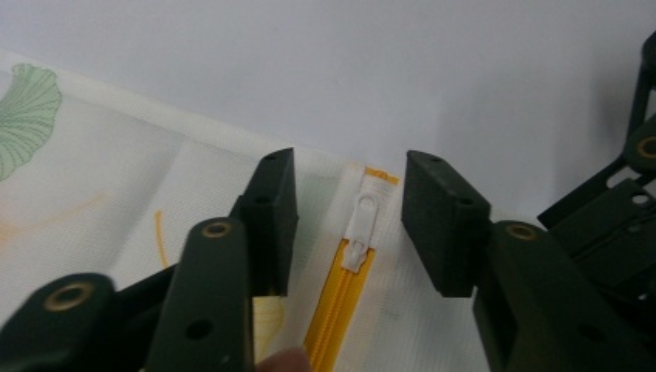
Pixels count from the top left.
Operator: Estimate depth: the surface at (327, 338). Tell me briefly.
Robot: Maybe 10.7 cm.
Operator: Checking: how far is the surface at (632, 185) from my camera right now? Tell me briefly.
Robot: 7.7 cm, roughly.
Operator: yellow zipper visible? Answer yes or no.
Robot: yes
